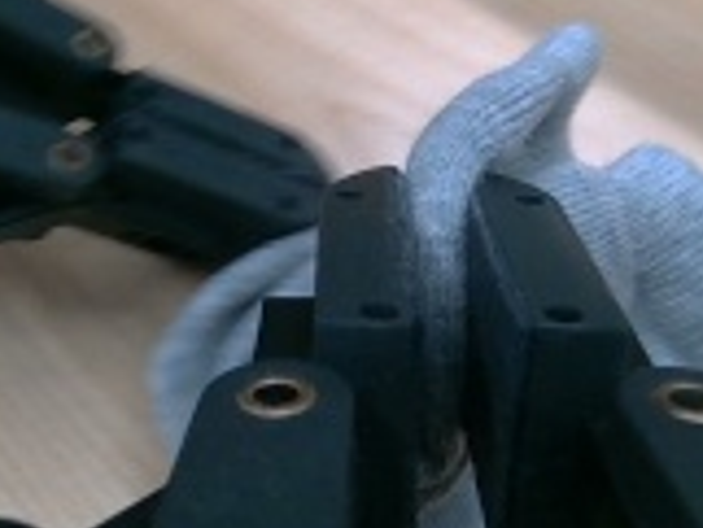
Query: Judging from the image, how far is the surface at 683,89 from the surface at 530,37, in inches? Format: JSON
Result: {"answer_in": 1.3}
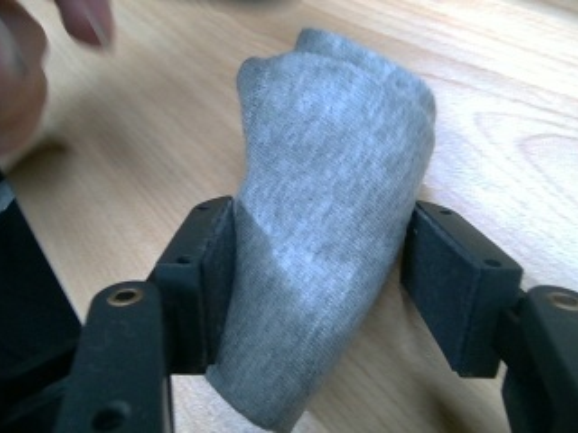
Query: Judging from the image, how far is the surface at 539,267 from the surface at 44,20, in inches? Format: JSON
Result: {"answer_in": 11.0}
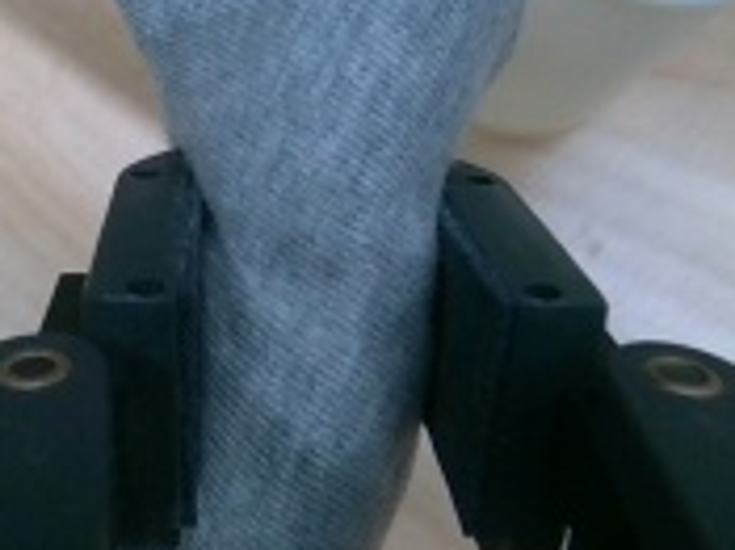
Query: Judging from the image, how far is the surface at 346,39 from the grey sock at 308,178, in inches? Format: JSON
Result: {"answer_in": 0.5}
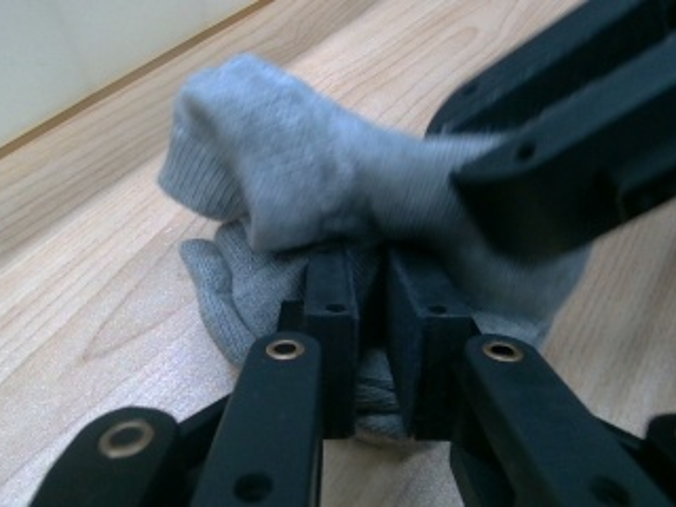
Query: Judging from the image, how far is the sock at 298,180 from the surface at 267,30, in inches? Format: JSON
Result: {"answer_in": 5.9}
